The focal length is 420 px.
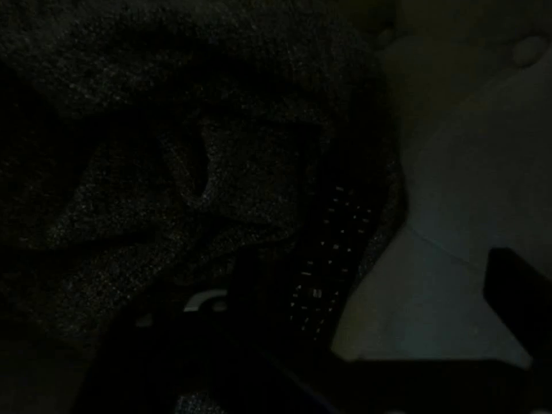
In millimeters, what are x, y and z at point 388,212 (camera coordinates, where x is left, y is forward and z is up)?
(-83, 305, -4)

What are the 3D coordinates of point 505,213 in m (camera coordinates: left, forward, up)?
(-0.139, 0.249, -0.004)

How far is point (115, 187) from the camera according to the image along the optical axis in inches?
9.26

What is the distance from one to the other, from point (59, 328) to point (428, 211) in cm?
24.1

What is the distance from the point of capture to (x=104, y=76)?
8.55 inches

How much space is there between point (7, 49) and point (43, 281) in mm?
124

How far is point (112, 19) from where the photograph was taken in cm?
21.7

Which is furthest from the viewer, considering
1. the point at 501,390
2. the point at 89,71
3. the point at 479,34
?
the point at 479,34

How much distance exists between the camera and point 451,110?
285mm

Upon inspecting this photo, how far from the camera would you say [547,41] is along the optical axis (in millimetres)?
246

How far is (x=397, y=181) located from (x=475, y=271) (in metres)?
0.081

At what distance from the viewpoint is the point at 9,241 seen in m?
0.233

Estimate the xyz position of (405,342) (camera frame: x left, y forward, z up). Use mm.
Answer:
(-90, 289, -95)

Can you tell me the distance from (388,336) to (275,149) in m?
0.157

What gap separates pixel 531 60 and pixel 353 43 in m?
0.109

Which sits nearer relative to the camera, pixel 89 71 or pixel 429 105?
pixel 89 71

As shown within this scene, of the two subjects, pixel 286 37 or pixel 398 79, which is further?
pixel 398 79

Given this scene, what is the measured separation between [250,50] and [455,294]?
196 mm

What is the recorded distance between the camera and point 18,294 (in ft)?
0.812

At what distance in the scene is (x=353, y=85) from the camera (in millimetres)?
258

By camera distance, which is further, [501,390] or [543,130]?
[543,130]

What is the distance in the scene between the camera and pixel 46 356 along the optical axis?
1.035 feet

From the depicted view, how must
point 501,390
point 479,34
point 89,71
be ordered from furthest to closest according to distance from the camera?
point 479,34, point 89,71, point 501,390
